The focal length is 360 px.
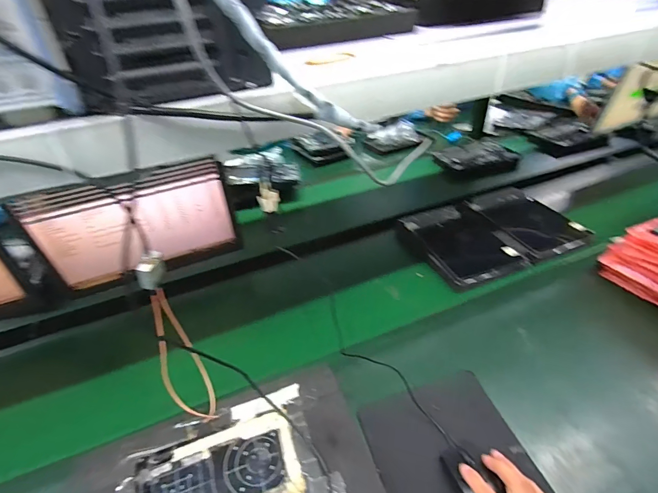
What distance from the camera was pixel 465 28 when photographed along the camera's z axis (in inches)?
25.12

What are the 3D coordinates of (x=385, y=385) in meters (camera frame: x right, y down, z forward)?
(0.094, 0.231, 0.597)

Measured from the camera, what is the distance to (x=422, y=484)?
469 millimetres

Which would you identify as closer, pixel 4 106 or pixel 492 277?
pixel 4 106

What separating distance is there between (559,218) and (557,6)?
0.46m

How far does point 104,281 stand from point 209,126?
54.0cm

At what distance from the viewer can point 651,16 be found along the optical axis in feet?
2.17

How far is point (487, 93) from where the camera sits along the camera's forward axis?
460 millimetres

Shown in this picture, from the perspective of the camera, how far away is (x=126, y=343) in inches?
32.42

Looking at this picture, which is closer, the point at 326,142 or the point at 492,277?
the point at 492,277

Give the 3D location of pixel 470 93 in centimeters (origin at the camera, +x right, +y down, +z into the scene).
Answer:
(17.9, -19.3, 45.3)

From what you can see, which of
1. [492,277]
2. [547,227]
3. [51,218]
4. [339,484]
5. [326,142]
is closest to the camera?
[339,484]

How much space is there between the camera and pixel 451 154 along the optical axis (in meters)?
1.19

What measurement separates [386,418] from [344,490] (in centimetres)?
11.5

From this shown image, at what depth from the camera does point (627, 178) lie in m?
1.04

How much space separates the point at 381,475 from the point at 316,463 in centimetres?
9.2

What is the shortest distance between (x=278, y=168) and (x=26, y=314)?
705 mm

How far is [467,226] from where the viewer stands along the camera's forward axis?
877 mm

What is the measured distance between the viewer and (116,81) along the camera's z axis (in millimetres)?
331

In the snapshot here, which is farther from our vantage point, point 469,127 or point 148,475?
point 469,127

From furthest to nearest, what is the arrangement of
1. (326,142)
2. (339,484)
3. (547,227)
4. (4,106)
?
(326,142)
(547,227)
(339,484)
(4,106)

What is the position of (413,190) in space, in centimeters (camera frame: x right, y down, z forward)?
(28.3, -18.8, 120.1)

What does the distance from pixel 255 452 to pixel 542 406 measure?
1.476 ft
